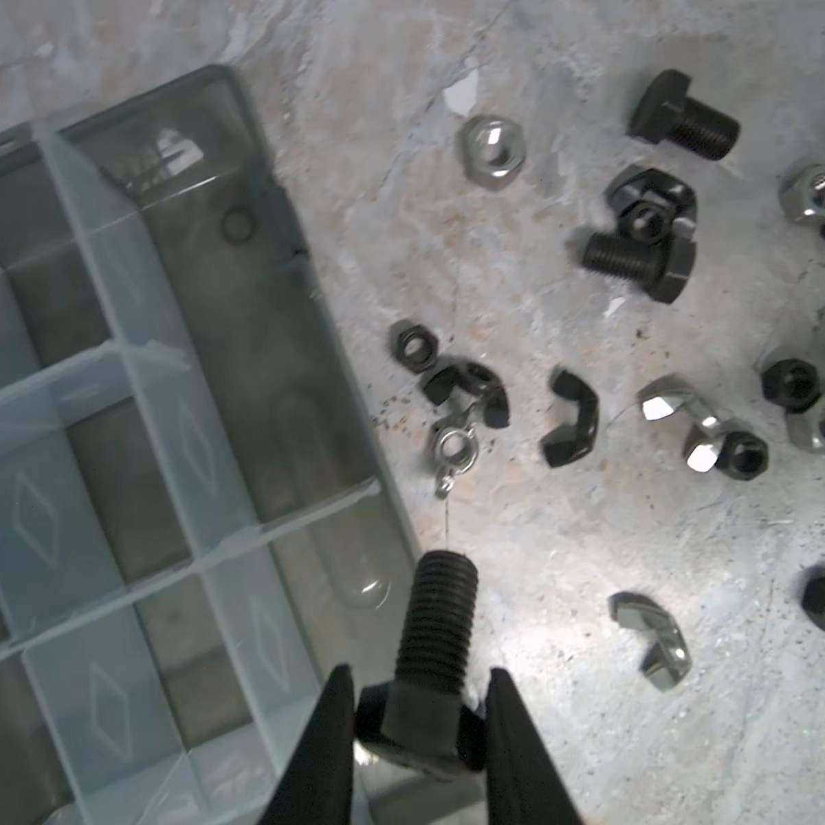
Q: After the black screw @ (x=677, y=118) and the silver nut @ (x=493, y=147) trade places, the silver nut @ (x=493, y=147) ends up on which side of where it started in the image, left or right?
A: right
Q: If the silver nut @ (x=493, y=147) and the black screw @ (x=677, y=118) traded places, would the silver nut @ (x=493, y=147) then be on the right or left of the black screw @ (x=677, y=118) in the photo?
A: right
